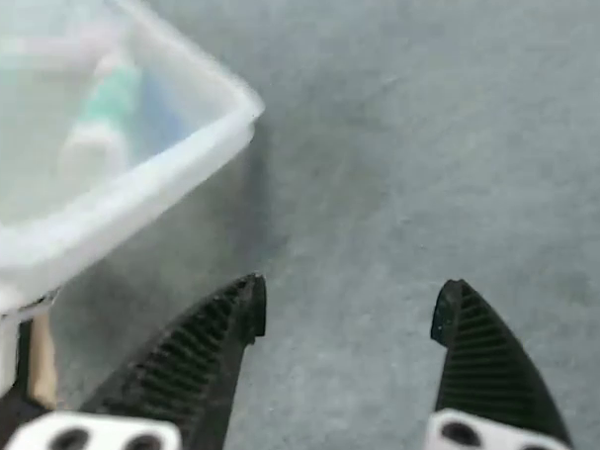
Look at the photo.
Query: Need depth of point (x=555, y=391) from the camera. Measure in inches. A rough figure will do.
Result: roughly 12 in
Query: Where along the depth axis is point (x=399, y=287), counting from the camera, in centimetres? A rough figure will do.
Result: roughly 28 cm
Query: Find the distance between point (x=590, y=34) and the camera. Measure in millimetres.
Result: roughly 270 mm
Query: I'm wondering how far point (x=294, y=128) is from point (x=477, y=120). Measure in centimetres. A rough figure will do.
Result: roughly 11 cm
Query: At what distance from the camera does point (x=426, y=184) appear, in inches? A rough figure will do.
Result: roughly 11 in
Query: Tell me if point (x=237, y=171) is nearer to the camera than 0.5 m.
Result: yes
